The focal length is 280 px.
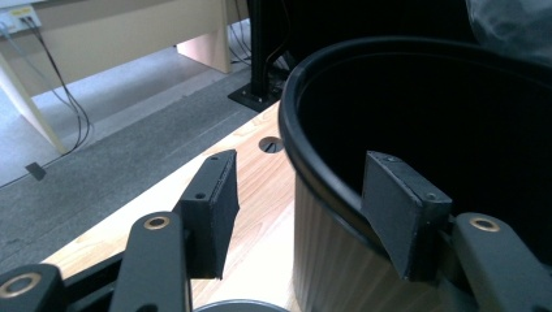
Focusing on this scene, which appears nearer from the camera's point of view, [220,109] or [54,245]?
[54,245]

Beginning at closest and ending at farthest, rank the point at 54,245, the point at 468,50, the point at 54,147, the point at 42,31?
the point at 468,50, the point at 54,245, the point at 42,31, the point at 54,147

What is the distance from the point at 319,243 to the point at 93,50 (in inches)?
63.27

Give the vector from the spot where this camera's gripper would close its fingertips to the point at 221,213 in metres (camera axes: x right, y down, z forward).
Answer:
(-0.025, 0.009, -0.033)

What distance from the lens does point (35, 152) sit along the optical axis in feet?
4.82

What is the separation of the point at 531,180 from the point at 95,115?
6.543 feet

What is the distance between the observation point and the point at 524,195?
26.8cm

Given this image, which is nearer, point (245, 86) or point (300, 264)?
point (300, 264)

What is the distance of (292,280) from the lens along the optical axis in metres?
0.37

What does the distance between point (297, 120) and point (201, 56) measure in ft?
7.40

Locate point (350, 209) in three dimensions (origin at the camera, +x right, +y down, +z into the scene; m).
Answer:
(0.034, 0.024, 0.128)

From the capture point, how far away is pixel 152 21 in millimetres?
1535

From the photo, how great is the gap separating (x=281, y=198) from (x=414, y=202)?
1.307ft

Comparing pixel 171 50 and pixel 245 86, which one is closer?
pixel 245 86

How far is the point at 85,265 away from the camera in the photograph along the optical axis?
37.5 cm

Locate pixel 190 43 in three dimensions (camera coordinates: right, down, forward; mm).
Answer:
(-664, -879, 2198)

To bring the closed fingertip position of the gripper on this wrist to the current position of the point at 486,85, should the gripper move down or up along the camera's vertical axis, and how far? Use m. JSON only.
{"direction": "up", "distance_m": 0.074}

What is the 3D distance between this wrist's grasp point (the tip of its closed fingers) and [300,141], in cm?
4.7

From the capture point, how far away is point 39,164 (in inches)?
55.43

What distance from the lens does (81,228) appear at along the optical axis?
1152 mm

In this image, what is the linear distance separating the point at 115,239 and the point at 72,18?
4.294 ft

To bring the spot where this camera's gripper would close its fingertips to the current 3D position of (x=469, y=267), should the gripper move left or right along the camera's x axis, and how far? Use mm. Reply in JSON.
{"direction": "right", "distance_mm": 30}

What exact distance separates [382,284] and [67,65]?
64.68 inches

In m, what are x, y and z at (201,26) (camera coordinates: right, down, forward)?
(-0.474, -0.823, 1.788)

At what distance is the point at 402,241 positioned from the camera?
7.5 centimetres

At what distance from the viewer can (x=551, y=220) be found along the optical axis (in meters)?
0.25

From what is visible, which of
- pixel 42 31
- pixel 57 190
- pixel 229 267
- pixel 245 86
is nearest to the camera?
pixel 229 267
